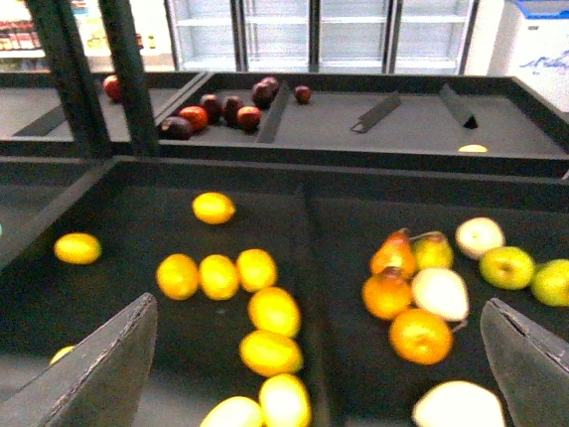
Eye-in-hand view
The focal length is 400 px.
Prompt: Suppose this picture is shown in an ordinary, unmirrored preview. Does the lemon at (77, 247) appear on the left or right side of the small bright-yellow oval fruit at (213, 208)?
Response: Left

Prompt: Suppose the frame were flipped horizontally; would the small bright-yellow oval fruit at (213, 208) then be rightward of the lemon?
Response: No

